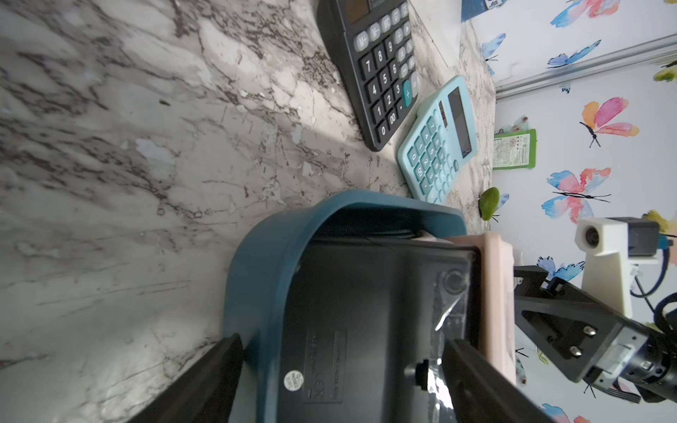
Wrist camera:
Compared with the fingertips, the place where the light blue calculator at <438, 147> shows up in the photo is higher.
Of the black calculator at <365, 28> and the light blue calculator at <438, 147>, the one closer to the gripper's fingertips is the black calculator.
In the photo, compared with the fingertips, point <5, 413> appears lower.
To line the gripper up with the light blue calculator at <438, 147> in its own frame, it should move 4.7 inches to the right and 1.0 inches up.
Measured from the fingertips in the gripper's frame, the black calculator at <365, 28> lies 0.7 inches to the right, 4.9 inches up and 6.1 inches forward.
